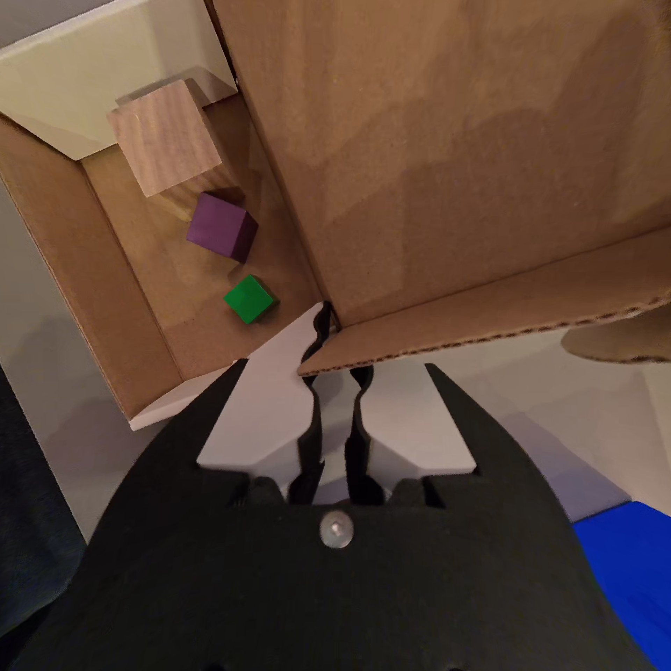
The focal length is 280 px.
what depth is the spot at pixel x=65, y=90 at
Use a full sentence.
The camera sees the spot at pixel x=65, y=90 at a depth of 12.3 cm.
If I'm looking through this camera, how far away is the spot at pixel x=391, y=287? Use a full sentence.
The distance between the camera and the spot at pixel x=391, y=287 comes out to 10.5 cm.
For this image, determine the depth of the spot at pixel x=502, y=67. Use a full sentence.
The distance from the camera to the spot at pixel x=502, y=67 is 7.0 cm.
Hey, which is nearer the camera, the spot at pixel x=88, y=306 or the spot at pixel x=481, y=293? Use a full sentence.
Of the spot at pixel x=481, y=293 and the spot at pixel x=88, y=306, the one nearer the lens is the spot at pixel x=481, y=293.
what is distance of the spot at pixel x=336, y=103 to the camera
Use a full sentence.
The photo places the spot at pixel x=336, y=103 at a depth of 9.4 cm.
What distance is the spot at pixel x=279, y=361 from the camera at? Use a full sentence.
The photo places the spot at pixel x=279, y=361 at a depth of 9.4 cm.
How far would I have to move to get from the spot at pixel x=502, y=67 to the spot at pixel x=279, y=361 in a straight line? Use a full sentence.
The distance from the spot at pixel x=502, y=67 to the spot at pixel x=279, y=361 is 10.0 cm.
